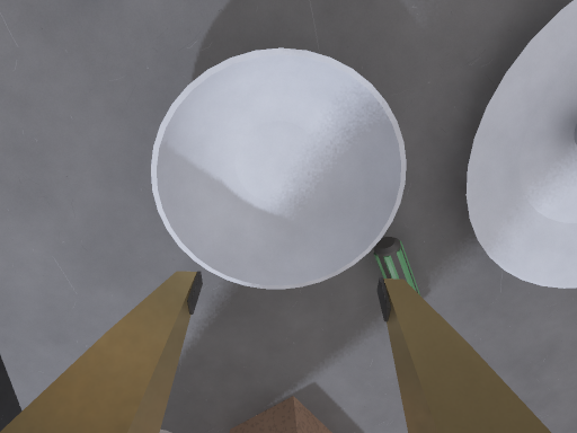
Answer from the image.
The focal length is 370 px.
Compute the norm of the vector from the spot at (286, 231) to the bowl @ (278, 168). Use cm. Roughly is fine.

5 centimeters

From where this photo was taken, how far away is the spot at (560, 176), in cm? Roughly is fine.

28 centimeters

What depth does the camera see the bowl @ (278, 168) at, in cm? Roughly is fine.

26 centimeters

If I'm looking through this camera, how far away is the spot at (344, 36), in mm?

226 millimeters

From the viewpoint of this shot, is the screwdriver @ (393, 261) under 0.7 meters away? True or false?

True

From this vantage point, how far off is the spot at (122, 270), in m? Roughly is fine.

0.29 meters

